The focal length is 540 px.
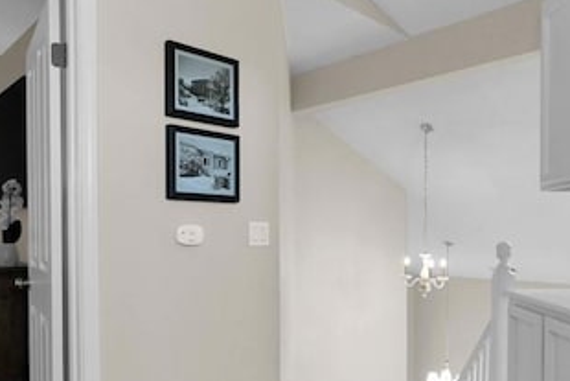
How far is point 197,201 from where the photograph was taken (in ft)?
8.07

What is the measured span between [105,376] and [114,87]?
1.14 meters

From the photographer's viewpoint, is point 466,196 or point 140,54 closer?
point 140,54

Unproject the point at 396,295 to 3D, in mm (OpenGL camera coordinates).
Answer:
(1415, -1337, -6676)

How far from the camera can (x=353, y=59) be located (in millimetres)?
4104

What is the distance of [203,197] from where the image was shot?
2469 millimetres

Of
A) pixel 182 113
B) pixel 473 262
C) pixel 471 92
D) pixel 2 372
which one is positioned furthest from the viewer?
pixel 473 262

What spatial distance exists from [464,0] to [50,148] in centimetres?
235

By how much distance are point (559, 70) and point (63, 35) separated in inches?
81.4

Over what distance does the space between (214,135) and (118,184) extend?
52 cm

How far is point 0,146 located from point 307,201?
108 inches

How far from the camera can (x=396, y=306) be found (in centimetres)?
666

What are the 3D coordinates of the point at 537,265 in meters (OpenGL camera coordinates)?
(3.00, -0.90, -6.19)

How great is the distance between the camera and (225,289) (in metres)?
2.55

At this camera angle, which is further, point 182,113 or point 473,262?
point 473,262

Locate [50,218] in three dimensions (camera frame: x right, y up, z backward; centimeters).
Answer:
(-92, -12, -220)

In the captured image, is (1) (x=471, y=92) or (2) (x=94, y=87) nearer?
(2) (x=94, y=87)

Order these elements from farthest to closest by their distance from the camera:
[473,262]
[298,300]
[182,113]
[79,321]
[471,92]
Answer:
[473,262] > [298,300] > [471,92] > [182,113] > [79,321]

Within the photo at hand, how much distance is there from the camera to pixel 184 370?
7.73 feet

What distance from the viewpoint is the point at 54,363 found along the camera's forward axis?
6.94ft

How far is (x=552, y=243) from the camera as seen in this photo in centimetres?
562

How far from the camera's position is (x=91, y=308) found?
2.07 meters

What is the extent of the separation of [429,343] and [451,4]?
6.20 metres
